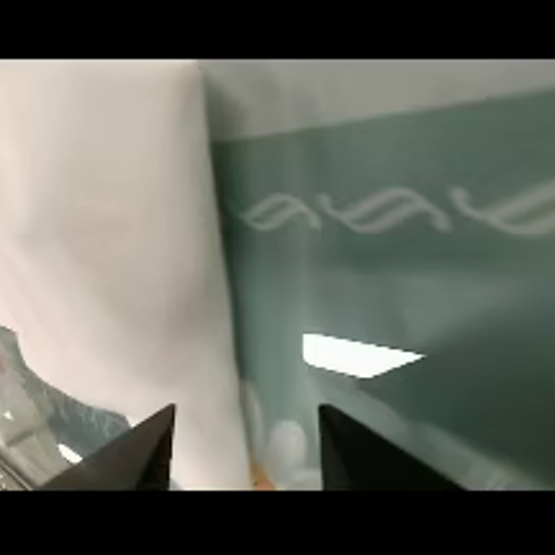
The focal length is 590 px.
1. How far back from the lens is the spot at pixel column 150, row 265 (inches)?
The estimated depth of the spot at pixel column 150, row 265 from the camera is 7.8in.
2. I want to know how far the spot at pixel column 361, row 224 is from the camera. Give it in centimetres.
The z-distance from the camera to the spot at pixel column 361, row 224 is 15.1cm.
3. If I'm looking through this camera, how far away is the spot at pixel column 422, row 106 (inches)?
In camera coordinates, the spot at pixel column 422, row 106 has a depth of 5.0in.
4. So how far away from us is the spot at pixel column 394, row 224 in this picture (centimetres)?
The estimated depth of the spot at pixel column 394, row 224 from the camera is 14.4cm.
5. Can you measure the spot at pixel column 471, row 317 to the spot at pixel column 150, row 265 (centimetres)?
Measured in 3D, the distance from the spot at pixel column 471, row 317 to the spot at pixel column 150, row 265 is 10.6cm.
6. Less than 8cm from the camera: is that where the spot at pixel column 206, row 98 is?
no
